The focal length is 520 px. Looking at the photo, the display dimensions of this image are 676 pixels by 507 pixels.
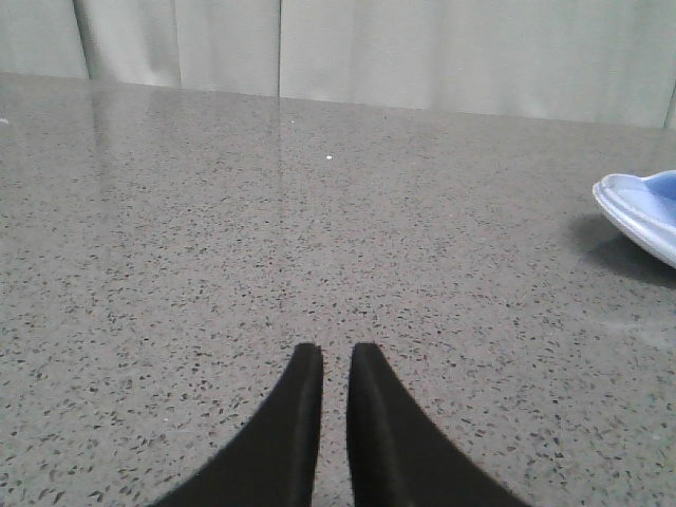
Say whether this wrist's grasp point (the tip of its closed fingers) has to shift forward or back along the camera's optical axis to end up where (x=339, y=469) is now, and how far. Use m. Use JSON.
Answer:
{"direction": "forward", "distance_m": 0.058}

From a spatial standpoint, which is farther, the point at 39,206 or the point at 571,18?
the point at 571,18

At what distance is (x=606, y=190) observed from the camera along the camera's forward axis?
0.986 ft

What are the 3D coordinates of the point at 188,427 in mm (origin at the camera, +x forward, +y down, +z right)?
(186, 69, -53)

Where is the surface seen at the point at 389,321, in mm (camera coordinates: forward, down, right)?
(247, 42, 24)

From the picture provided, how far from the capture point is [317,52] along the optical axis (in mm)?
581

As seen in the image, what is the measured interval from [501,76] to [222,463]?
0.59 metres

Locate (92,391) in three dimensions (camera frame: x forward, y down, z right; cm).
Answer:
(19.9, 6.0, -9.3)

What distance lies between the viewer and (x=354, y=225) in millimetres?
333

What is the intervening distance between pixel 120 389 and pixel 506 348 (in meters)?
0.16

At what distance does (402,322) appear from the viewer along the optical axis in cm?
24.6

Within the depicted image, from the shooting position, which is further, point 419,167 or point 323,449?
point 419,167

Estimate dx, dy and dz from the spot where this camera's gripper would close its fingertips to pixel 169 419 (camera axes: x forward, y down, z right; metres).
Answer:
(0.072, 0.034, -0.060)

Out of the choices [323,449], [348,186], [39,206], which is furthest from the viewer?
[348,186]

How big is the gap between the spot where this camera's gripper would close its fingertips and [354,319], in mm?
131

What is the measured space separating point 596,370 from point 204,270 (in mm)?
193

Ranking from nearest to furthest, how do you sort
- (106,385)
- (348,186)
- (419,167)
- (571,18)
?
(106,385), (348,186), (419,167), (571,18)

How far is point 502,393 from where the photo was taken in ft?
0.69

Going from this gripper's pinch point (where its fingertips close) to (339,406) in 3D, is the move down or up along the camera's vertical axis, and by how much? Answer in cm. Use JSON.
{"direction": "down", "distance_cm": 3.3}

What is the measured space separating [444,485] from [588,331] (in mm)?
213

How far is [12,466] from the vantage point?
16.9cm

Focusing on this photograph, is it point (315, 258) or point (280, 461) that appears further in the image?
point (315, 258)

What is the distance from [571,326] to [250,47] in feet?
1.54

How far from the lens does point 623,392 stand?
21.4 cm

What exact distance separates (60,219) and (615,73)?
552 millimetres

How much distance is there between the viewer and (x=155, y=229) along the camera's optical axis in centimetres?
31.4

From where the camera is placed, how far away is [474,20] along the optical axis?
561 mm
